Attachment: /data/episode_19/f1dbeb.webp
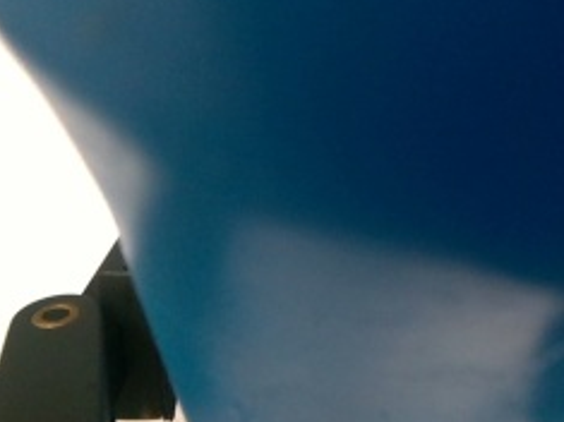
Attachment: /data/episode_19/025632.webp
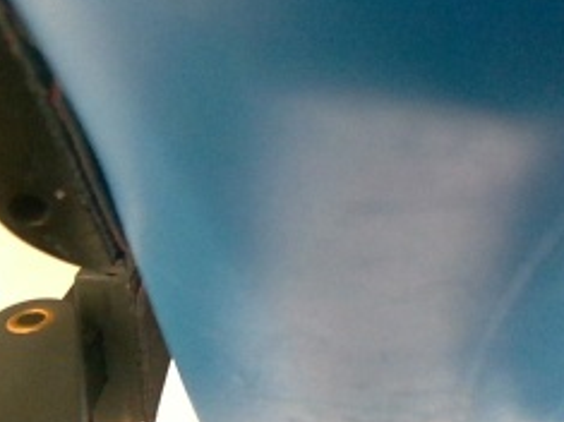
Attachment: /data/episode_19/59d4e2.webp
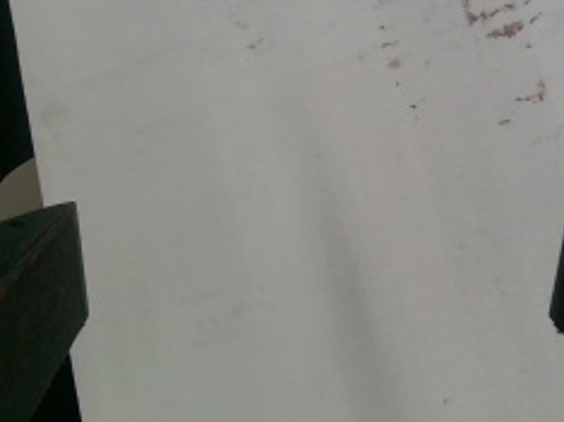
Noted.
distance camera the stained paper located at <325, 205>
It's about 24.5 cm away.
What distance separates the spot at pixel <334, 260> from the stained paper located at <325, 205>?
approx 2.6 cm
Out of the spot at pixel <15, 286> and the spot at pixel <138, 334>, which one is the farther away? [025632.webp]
Farther: the spot at pixel <15, 286>
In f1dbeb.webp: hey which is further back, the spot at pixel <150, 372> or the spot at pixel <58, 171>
The spot at pixel <58, 171> sits farther back.
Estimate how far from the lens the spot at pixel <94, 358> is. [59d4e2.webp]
That's 24.9 cm.
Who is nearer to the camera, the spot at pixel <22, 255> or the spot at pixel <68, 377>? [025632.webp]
The closer one is the spot at pixel <68, 377>.
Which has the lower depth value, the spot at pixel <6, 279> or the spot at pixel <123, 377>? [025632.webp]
The spot at pixel <123, 377>.
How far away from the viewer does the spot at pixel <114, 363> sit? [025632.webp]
The spot at pixel <114, 363> sits about 7.9 cm away.
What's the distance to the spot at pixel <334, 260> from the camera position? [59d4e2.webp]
It's roughly 24.3 cm from the lens.
